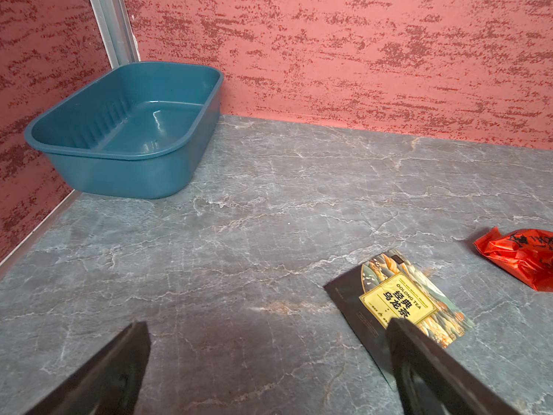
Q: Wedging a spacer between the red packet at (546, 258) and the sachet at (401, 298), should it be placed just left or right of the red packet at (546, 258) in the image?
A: left
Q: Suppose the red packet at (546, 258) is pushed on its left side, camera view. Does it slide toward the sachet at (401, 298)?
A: no
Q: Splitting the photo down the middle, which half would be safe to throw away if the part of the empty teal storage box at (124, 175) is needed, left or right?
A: right
